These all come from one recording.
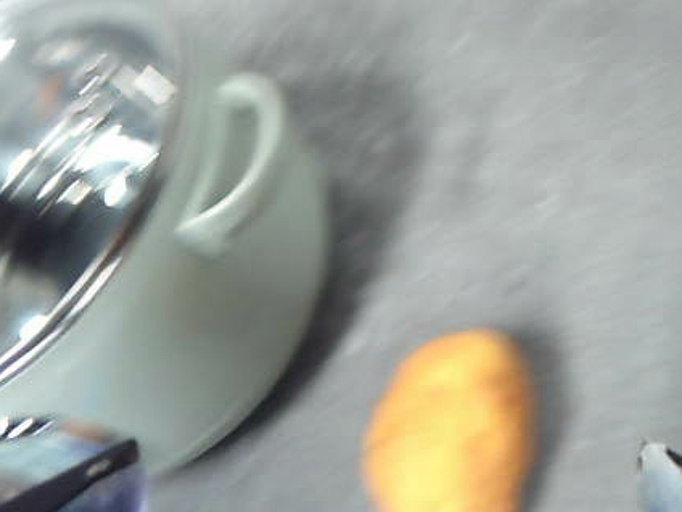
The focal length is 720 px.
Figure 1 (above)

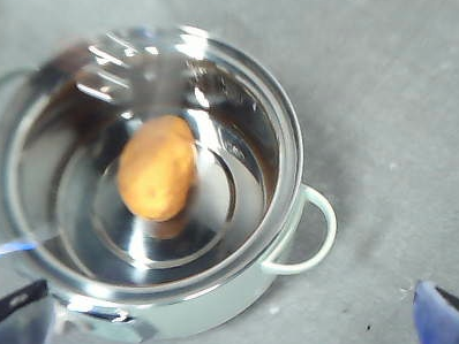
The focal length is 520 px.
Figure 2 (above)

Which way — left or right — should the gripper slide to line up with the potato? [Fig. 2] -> Left
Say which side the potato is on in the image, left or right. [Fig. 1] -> Right
